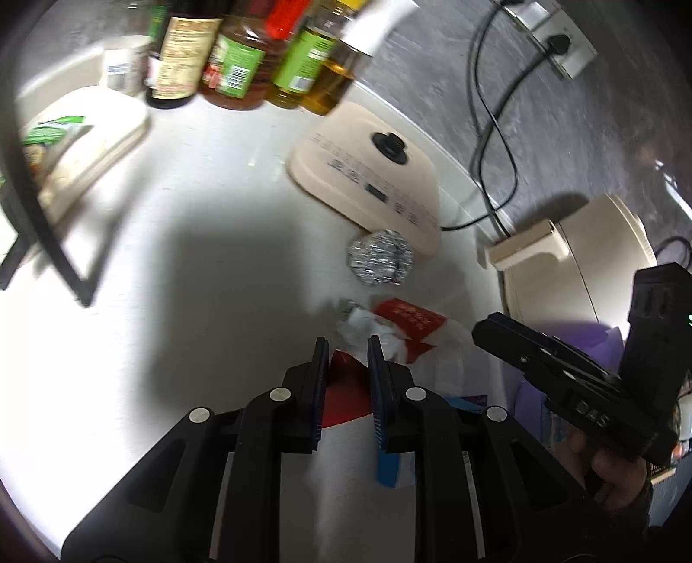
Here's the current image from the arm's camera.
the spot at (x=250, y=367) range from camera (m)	0.142
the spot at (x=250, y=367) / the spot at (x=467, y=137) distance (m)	0.420
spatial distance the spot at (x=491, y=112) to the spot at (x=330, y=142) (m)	0.267
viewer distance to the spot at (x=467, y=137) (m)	0.344
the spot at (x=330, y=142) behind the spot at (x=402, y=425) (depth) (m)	0.172
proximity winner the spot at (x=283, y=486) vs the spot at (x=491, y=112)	spot at (x=283, y=486)
